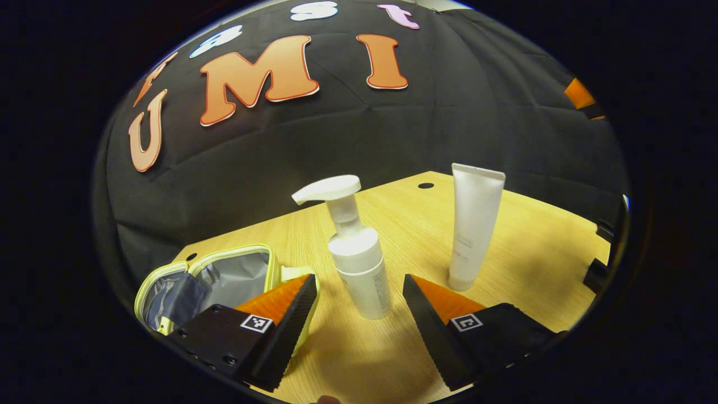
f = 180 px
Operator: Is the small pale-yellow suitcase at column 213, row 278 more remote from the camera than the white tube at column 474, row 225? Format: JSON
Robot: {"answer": true}
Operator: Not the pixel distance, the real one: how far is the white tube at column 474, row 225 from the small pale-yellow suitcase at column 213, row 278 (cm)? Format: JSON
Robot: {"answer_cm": 47.5}
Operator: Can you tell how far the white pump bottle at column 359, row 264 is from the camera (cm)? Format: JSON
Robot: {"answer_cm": 13.3}
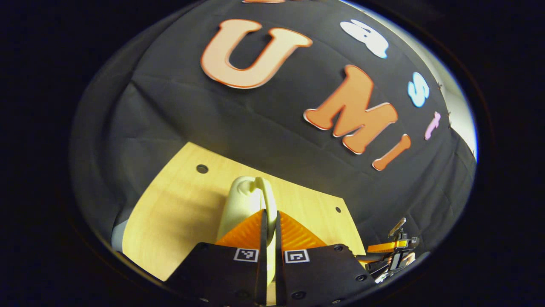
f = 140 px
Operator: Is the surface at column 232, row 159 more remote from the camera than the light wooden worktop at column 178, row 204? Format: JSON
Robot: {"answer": true}
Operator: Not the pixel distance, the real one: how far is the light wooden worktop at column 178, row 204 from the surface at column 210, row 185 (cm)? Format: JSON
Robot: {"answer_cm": 18.3}
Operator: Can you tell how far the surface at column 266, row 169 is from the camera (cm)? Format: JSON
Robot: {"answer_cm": 74.2}
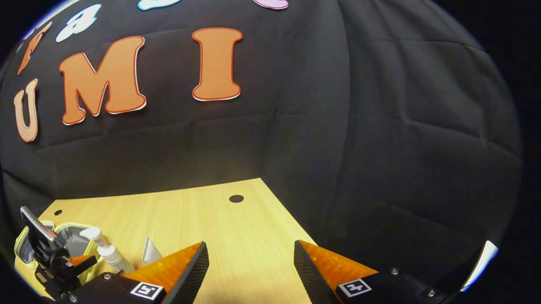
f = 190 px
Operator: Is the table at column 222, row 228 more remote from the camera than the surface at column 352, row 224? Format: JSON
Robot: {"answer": false}
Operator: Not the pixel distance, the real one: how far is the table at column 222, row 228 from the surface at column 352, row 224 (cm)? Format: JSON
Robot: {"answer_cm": 58.2}
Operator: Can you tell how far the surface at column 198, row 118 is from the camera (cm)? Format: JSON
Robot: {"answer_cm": 60.5}
